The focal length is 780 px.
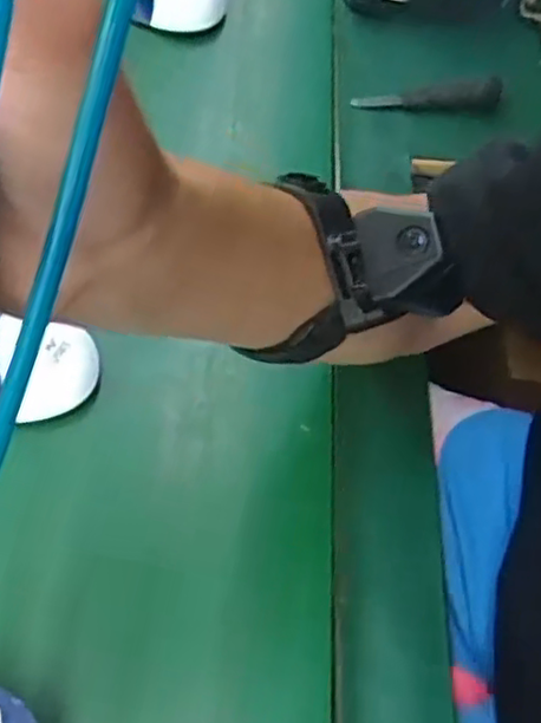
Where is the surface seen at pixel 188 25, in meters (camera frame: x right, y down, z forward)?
(-0.063, -0.256, 0.585)

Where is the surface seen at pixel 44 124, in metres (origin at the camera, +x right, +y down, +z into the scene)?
(-0.041, -0.044, 0.143)

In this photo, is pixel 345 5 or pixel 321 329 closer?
pixel 321 329

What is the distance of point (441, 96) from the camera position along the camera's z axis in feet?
1.789

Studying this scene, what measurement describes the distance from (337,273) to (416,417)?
0.119m

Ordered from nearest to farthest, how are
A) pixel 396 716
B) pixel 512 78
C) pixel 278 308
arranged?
pixel 278 308 < pixel 396 716 < pixel 512 78

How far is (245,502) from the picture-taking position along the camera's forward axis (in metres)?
0.450

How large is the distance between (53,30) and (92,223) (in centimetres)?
4.5

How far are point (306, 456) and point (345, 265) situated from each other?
193 millimetres

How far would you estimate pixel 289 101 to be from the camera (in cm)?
122.7

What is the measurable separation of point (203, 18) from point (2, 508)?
0.388 metres

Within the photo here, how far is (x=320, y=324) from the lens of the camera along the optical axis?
0.964ft

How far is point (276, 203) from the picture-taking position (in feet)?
0.888

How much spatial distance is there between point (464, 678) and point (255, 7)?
85.3cm

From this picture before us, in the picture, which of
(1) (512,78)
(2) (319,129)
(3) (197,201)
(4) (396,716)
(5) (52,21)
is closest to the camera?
(5) (52,21)

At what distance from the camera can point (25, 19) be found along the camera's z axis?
0.130 m

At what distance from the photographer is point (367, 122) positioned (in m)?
0.546

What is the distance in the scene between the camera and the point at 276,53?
3.725ft

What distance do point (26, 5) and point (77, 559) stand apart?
343 mm

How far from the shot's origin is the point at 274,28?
3.582 feet

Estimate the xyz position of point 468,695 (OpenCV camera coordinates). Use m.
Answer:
(0.159, 0.268, 0.630)

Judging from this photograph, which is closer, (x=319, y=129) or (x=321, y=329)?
(x=321, y=329)

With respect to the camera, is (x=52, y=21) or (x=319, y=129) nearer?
(x=52, y=21)
